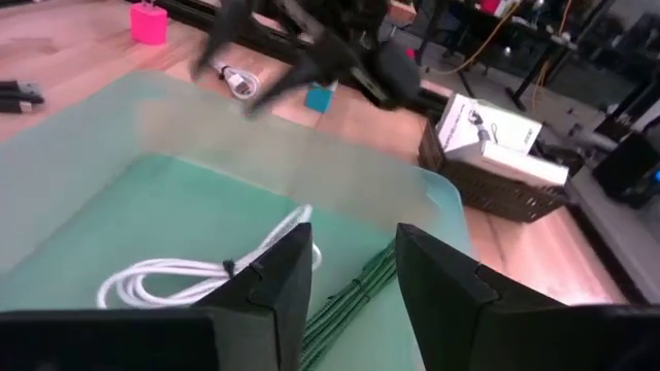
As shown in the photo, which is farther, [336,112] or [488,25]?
[488,25]

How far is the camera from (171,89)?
0.250 meters

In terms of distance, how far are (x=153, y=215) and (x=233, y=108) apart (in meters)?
0.096

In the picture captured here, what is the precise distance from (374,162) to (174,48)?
0.330m

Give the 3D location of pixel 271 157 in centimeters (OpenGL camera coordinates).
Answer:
(-4.6, 2.1, -27.5)

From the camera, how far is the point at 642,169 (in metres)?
2.531

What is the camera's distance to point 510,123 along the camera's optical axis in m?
0.397

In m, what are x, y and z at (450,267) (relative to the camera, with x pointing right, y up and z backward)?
(0.027, -0.019, -0.075)

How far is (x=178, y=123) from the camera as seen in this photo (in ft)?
0.877

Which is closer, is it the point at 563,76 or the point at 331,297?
the point at 331,297

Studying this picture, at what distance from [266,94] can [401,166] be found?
0.115 m

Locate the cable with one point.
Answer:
[206, 270]

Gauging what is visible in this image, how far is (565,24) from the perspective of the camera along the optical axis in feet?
11.741

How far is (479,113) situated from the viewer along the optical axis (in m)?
0.393

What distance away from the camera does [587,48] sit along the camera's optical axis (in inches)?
143.70

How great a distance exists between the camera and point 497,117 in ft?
1.297

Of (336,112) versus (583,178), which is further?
(583,178)

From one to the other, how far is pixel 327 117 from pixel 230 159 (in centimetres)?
17.2
